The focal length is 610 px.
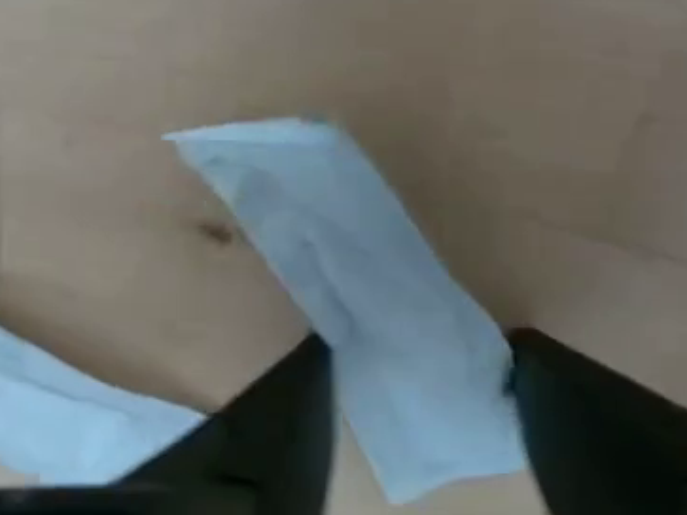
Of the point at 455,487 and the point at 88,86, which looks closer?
the point at 88,86

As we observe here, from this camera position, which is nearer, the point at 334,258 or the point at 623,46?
the point at 623,46

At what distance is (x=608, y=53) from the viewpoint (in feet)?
0.270

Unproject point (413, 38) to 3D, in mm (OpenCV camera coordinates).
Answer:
(10, -30, 84)

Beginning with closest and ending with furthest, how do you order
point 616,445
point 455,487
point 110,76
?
point 616,445, point 110,76, point 455,487

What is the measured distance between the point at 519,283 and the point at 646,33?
4.2 cm

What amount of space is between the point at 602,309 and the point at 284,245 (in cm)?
5.5

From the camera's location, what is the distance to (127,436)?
108 mm

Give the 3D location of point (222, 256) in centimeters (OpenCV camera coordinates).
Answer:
(-1.8, 0.0, 9.2)

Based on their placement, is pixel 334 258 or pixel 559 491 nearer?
pixel 559 491

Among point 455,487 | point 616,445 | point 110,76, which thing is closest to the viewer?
point 616,445

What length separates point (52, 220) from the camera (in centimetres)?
8.9

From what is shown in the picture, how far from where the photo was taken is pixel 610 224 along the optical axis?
0.094 metres

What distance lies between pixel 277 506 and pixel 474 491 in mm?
66

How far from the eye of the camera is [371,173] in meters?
0.096

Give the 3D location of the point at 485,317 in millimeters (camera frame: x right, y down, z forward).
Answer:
(25, 10, 106)

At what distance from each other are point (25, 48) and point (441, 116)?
6.1 cm

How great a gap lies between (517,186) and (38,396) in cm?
8.5

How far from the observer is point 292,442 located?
71 millimetres

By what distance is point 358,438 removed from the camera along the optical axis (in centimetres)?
12.1

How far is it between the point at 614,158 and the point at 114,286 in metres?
0.077

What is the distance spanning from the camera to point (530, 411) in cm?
9.6

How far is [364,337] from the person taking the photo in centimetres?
11.2
